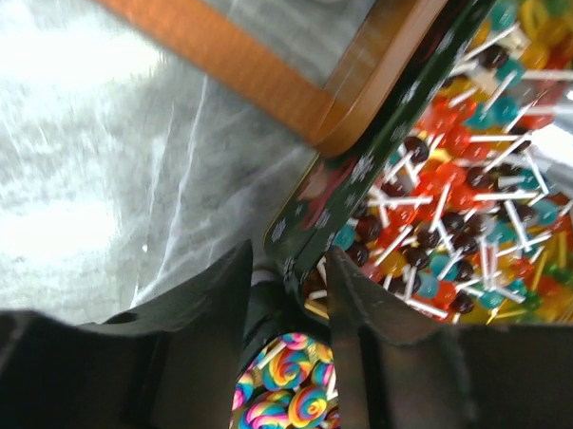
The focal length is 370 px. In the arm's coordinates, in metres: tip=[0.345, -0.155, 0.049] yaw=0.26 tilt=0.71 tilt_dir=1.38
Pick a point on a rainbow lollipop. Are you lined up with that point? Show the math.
Rainbow lollipop: at (288, 370)
Going straight down, the gripper lands at: (288, 251)
Offset right in the image ≈ 0.009 m
Offset up in the image ≈ -0.080 m
Image right, in the arm's axes = (cos(yaw), sin(yaw)) = (cos(0.26), sin(0.26)) = (0.966, 0.257)
Image up, in the arm's axes = (-sin(yaw), cos(yaw)) = (-0.257, 0.966)
Move = offset right * image right + offset up * image up = 0.009 * (0.966, 0.257) + (-0.080) * (-0.257, 0.966) = (0.029, -0.075) m
Goal = tip + move = (0.345, -0.155) + (0.029, -0.075) = (0.374, -0.230) m
Length of the move = sqrt(0.029^2 + (-0.075)^2) = 0.080 m
Lined up (within 0.02 m)? 0.080 >= 0.02, so no
